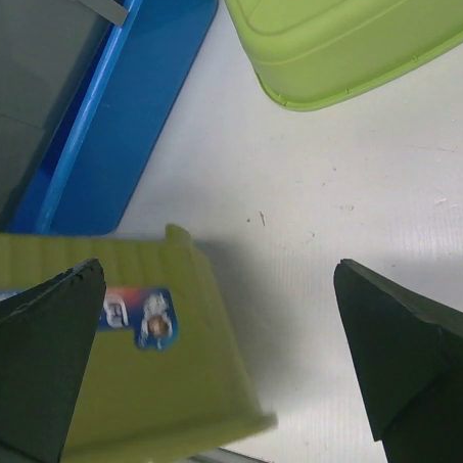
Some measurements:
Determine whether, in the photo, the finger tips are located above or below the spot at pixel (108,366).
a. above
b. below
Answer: a
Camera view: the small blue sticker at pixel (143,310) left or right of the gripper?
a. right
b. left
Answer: b
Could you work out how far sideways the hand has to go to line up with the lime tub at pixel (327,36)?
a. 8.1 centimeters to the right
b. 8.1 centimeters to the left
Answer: a
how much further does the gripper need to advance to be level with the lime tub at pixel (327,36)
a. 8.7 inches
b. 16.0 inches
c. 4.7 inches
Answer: a
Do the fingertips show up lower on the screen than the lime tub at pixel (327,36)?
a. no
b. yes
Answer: b
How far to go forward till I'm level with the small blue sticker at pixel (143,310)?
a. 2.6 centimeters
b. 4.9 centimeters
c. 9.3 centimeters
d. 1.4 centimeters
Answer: b
